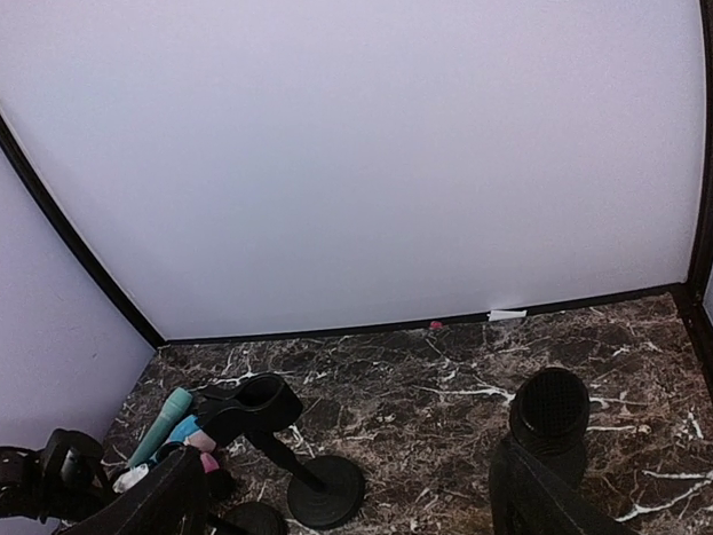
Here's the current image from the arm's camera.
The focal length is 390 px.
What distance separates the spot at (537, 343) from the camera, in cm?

about 52.8 centimetres

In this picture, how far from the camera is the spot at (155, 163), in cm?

about 58.3 centimetres

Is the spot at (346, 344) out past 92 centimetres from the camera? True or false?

false

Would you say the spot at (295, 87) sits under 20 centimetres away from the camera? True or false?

false

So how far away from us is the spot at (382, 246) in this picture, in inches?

about 23.5 inches

